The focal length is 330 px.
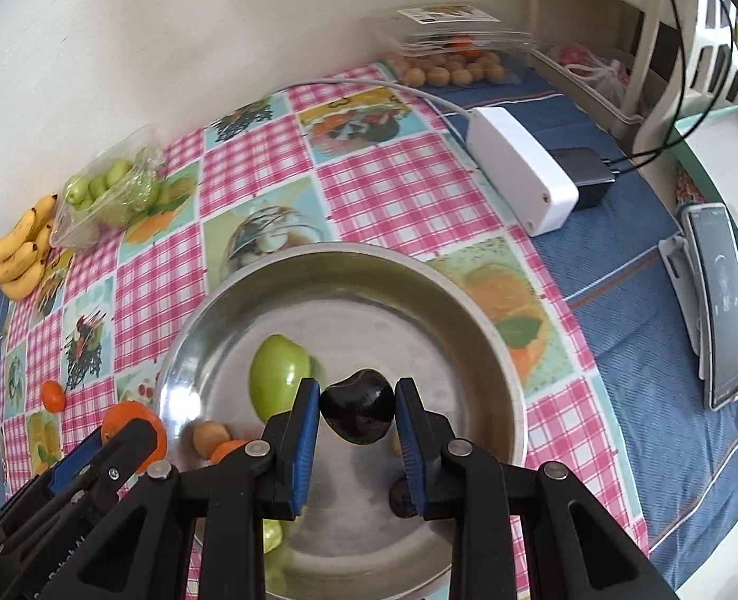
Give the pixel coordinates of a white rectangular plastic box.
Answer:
(519, 168)

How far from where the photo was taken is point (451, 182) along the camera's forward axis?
0.840 feet

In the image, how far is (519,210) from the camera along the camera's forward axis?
22.8cm

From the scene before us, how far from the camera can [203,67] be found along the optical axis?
30.1 centimetres

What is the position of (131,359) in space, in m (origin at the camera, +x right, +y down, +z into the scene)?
(-0.218, 0.054, 0.236)

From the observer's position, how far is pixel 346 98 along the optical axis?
334 millimetres

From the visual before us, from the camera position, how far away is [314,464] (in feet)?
0.612

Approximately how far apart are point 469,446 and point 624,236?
0.258 m

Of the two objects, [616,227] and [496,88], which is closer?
[616,227]

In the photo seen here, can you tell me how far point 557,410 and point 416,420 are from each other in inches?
5.50

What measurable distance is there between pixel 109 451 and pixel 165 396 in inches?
3.78

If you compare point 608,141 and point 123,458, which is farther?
point 608,141

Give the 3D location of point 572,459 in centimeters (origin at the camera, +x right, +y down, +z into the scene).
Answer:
(13.2, 10.1, 15.9)

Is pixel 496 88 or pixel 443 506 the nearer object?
pixel 443 506

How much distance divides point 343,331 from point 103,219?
313 mm

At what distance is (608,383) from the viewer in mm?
174

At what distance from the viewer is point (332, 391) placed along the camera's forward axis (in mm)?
117

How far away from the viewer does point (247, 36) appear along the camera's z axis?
0.949 feet
